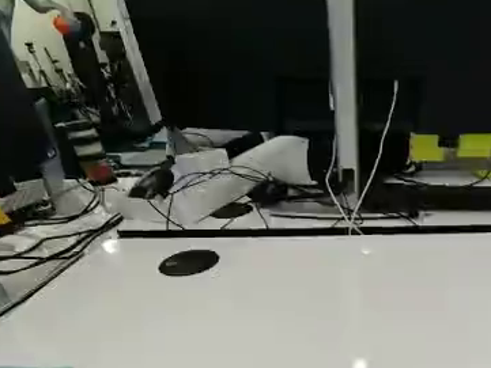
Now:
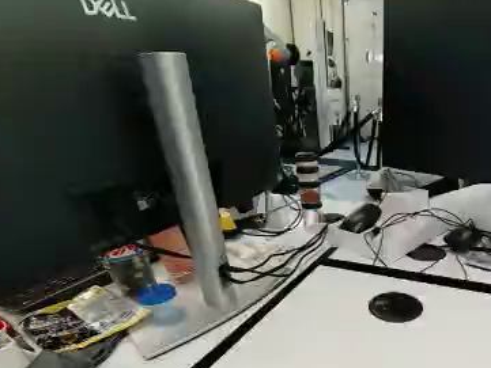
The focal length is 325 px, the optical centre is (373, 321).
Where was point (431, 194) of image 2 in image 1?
[233, 153]
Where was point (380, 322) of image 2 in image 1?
[170, 280]
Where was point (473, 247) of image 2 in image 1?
[278, 199]
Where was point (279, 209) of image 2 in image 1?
[68, 192]
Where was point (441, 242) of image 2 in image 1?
[246, 198]
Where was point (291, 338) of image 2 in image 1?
[60, 312]
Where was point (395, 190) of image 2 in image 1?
[188, 152]
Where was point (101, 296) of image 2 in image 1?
out of view
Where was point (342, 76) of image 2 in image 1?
hidden
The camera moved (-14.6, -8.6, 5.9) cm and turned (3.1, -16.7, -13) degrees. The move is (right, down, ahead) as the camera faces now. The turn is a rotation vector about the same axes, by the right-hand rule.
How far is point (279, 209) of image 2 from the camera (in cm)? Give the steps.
Match in image 1: (68, 192)
Lens distortion: too large to triangulate
Estimated depth: about 99.1 cm
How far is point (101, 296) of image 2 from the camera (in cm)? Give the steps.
Match in image 1: out of view, so can't triangulate
Estimated depth: about 57.5 cm
